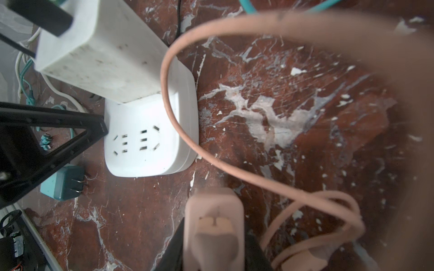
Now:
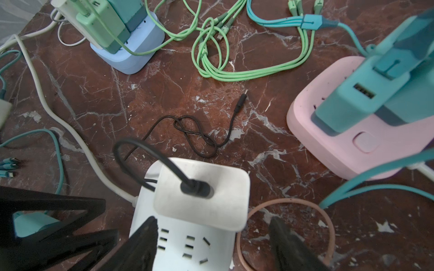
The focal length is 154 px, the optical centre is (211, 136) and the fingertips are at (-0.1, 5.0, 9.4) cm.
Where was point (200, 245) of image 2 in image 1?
[152, 133]
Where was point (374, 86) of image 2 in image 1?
out of view
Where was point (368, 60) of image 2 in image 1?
out of view
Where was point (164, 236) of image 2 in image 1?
[125, 141]
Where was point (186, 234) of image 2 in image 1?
[140, 130]
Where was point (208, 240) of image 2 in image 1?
[157, 126]
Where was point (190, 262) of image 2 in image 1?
[146, 152]
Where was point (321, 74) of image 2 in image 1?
out of view
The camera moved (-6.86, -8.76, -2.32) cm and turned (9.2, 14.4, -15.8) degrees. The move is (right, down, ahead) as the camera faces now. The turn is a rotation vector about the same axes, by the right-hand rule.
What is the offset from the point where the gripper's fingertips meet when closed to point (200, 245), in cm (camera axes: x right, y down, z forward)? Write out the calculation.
In image 1: (152, 133)
Lens distortion: small
With the camera's turn undone = (152, 133) rotated by (-9.2, -14.4, 15.8) degrees = (102, 135)
Shift in y = 135 - 245 = -110 px
Pixels from centre = 135 - 136 = -1 px
Depth = (focal length · move down - pixels from centre · move ahead) / shift = (154 · (-8.76) - (-1) · (-2.32)) / (-110) = (-1349.04 - 2.32) / (-110) = -1351.36 / (-110) = 12.3 cm
Right of the camera ≈ -0.8 cm
Down from the camera ≈ 8.2 cm
Offset = (right, down, depth) - fingertips = (-0.8, 8.2, 12.3) - (-0.1, 5.0, 9.4) = (-0.7, 3.2, 2.9) cm
Is that point where the fingertips would close? no
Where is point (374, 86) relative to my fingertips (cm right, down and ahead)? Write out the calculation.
In image 1: out of view, so can't triangulate
Estimated depth ≈ 9.9 cm
Right of the camera ≈ 10.5 cm
Down from the camera ≈ -3.0 cm
Offset = (right, down, depth) - fingertips = (10.5, -3.0, 9.9) - (-0.1, 5.0, 9.4) = (10.6, -8.0, 0.5) cm
Is that point where the fingertips would close? no
